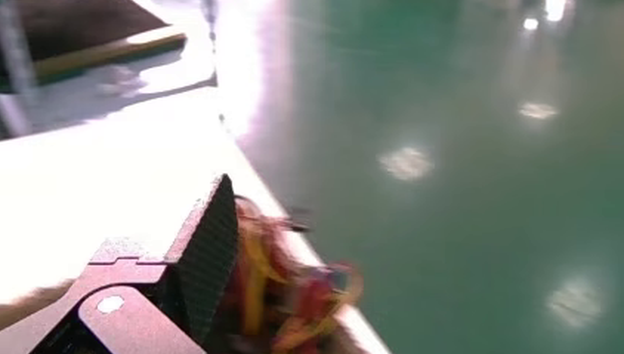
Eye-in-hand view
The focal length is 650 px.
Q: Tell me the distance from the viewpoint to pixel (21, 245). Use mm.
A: 816
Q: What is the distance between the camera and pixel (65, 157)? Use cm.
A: 95.3
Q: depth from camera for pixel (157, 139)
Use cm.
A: 98.9
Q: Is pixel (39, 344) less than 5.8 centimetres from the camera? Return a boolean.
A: false
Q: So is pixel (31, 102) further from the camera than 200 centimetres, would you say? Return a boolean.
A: false
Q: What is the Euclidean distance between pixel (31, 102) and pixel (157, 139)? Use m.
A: 0.633
